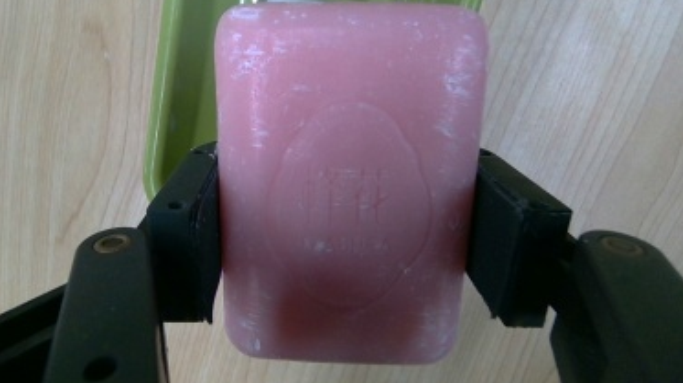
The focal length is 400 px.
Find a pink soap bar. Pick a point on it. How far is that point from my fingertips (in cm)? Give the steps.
Where the fingertips would meet: pixel (330, 191), depth ≈ 11.4 cm
Pink soap bar: pixel (352, 77), depth ≈ 7.0 cm
Forward = object depth − fingertip depth = 7.0 − 11.4 = -4.4 cm
Right of the fingertips ≈ 0.0 cm
Down from the fingertips ≈ -2.3 cm
Distance = √(forward² + right² + down²) = √((-4.4)² + 0.0² + (-2.3)²) = 5.0 cm
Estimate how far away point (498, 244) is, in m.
0.073
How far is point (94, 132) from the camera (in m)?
0.168
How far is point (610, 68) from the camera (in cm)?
14.8
